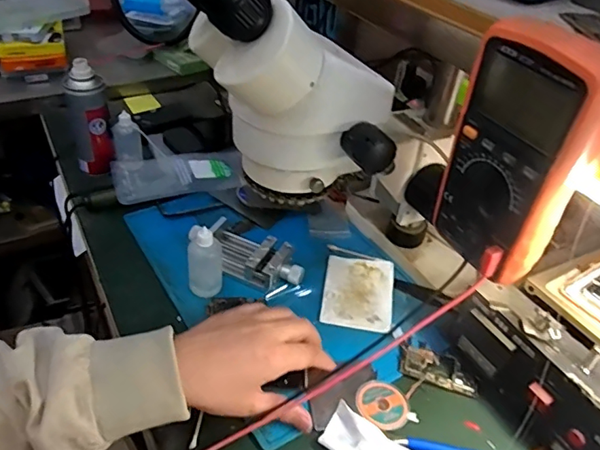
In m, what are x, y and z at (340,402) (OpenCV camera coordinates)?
(0.035, 0.155, 0.442)

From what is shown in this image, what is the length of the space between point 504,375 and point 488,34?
11.33 inches

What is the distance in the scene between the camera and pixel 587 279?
1.457ft

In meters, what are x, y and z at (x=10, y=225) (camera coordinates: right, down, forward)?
(-0.565, 0.001, 0.946)

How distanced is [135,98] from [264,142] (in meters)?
0.568

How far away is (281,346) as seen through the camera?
0.417 m

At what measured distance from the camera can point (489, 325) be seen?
0.453 metres

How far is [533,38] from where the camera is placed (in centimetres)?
30.8

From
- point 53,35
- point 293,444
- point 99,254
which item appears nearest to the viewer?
point 293,444

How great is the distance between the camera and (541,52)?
30.4 centimetres

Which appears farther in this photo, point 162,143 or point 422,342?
point 162,143

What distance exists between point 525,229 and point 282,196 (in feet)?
0.628

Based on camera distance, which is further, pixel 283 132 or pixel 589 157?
pixel 283 132

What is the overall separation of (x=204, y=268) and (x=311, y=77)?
24.4 cm

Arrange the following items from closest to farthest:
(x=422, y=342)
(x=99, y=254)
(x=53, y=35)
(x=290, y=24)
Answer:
(x=290, y=24)
(x=422, y=342)
(x=99, y=254)
(x=53, y=35)

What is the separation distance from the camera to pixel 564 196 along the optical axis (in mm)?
350

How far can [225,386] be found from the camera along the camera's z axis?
38.8 cm

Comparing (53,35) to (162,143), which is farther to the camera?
(53,35)

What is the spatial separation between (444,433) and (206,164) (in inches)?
17.25

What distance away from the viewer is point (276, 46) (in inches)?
12.61

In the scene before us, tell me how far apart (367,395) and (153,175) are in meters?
0.385

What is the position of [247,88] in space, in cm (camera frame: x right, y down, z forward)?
(-3.6, -9.3, 34.0)

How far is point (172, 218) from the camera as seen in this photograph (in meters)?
0.634
